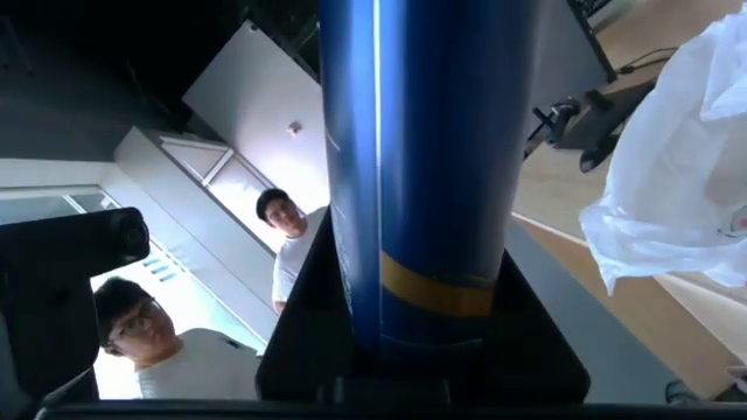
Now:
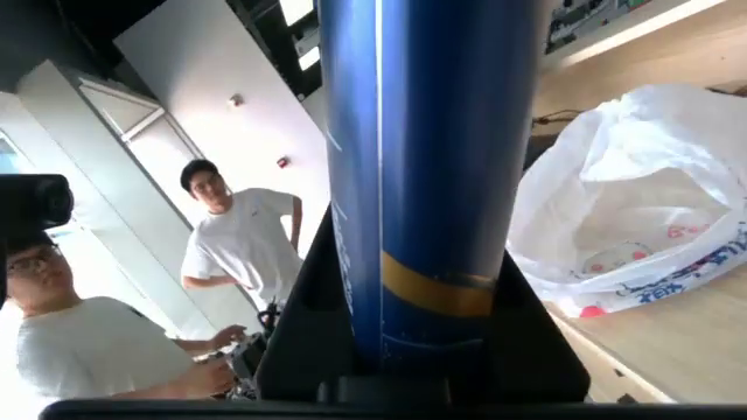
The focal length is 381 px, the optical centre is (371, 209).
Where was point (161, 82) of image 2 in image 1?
[227, 125]
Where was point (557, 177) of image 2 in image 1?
[666, 124]
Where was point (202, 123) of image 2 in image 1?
[268, 155]
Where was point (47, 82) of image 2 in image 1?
[136, 146]
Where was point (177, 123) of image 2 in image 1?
[247, 160]
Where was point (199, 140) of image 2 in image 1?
[267, 172]
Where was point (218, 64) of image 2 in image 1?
[273, 98]
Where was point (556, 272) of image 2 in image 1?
[696, 234]
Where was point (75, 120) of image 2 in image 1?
[163, 175]
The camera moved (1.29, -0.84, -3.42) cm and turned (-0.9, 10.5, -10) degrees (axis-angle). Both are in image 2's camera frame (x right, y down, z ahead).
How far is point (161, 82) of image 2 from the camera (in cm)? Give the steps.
Same point in image 1: (227, 125)
Lens distortion: small
Corrected for the turn = (227, 125) rotated by (0.9, -10.5, 10) degrees = (160, 78)
Shift in y = 78 - 82 = -4 px, too small to triangulate
Estimated depth ≈ 351.6 cm
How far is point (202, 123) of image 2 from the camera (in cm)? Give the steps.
Same point in image 1: (268, 155)
Lens distortion: small
Corrected for the turn = (268, 155) rotated by (0.9, -10.5, 10) degrees = (201, 120)
Shift in y = 120 - 123 = -3 px, too small to triangulate
Estimated depth ≈ 355.1 cm
